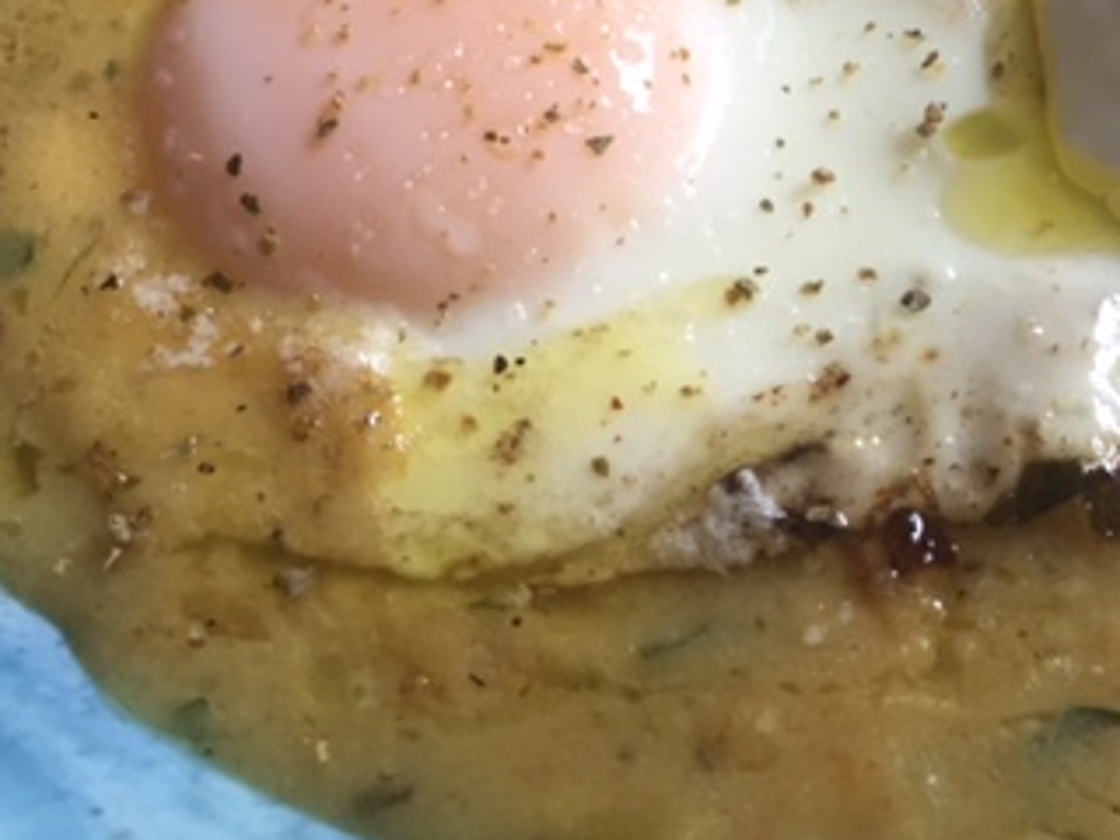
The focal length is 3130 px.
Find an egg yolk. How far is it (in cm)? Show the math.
Position in the image: (425, 89)
Edge pixels: (152, 138), (705, 40)
Apparent span = sqrt((705 - 152)**2 + (138 - 40)**2) = 562 px
Actual span ~ 4.4 cm
Depth = focal length * actual span / apparent span = 3130 * 4.4 / 562 = 24.5 cm
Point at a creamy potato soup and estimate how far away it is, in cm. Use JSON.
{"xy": [617, 260], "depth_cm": 24.2}
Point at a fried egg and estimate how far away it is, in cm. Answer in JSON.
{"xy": [666, 204], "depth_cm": 24.4}
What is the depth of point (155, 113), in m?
0.249
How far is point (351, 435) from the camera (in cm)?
23.4
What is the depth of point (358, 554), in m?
0.232
